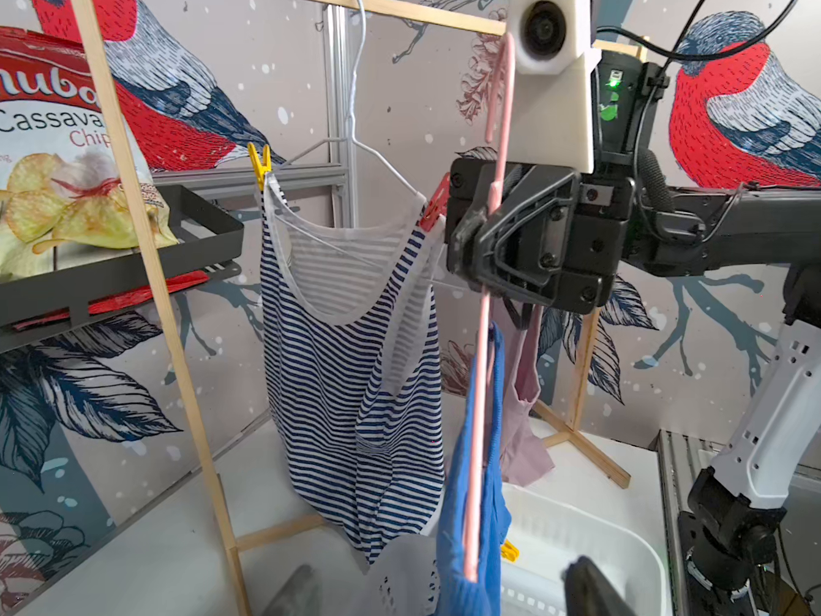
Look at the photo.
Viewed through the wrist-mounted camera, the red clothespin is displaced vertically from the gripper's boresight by 2.1 cm up.
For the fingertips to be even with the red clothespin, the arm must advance 33.0 cm.
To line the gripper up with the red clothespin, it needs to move 0.3 cm to the left.
